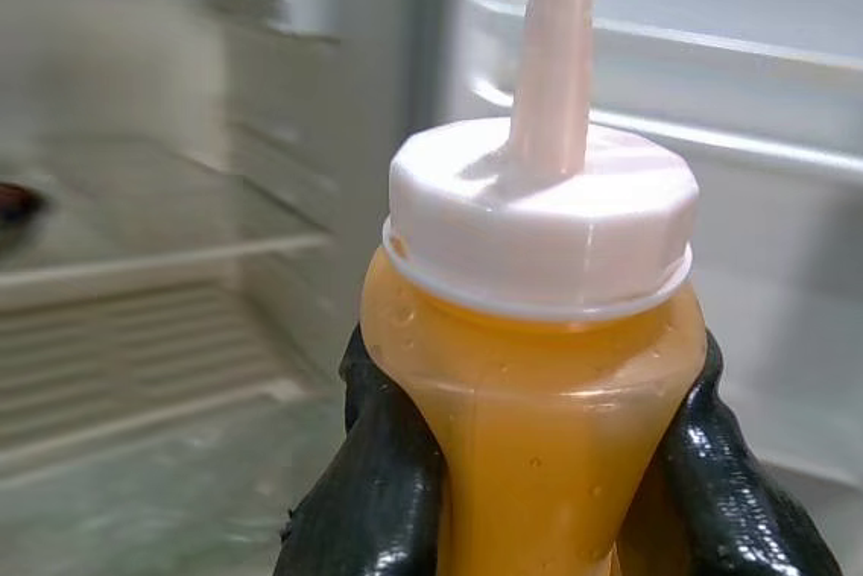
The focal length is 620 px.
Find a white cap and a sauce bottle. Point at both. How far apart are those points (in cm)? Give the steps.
White cap: pixel (544, 216), depth: about 5.7 cm
Sauce bottle: pixel (532, 313), depth: about 5.9 cm
Offset in the image plane: about 0.9 cm
Depth offset = 5.9 - 5.7 = 0.2 cm
Distance = sqrt(offset in the image plane^2 + depth offset^2) = sqrt(0.9^2 + 0.2^2) = 0.9 cm
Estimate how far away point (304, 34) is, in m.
0.516
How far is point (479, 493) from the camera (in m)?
0.069
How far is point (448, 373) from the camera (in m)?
0.063
